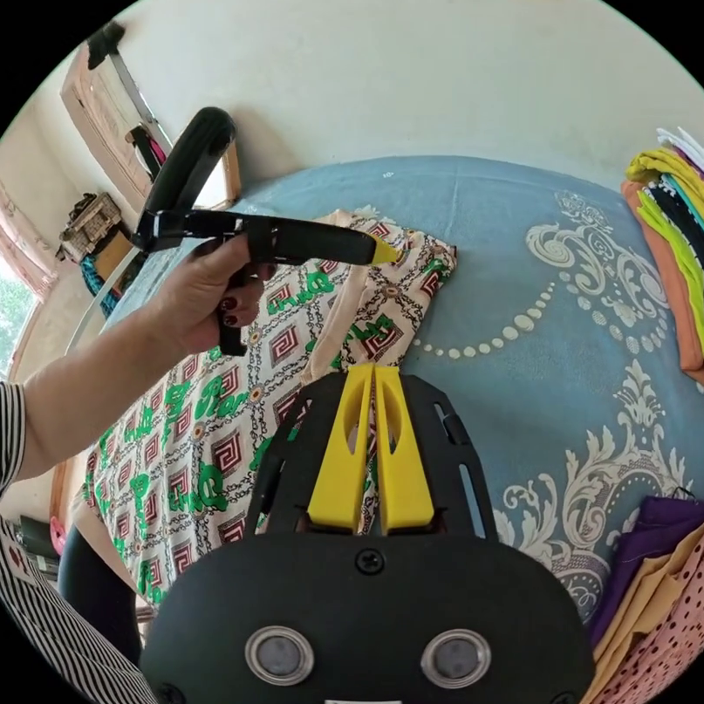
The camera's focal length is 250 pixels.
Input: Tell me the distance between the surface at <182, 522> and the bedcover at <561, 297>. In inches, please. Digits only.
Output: 20.2
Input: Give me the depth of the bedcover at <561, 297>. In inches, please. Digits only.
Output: 8.5
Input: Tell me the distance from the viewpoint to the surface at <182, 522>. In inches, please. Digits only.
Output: 8.0
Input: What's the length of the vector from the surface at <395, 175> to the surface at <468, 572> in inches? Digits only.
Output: 24.4
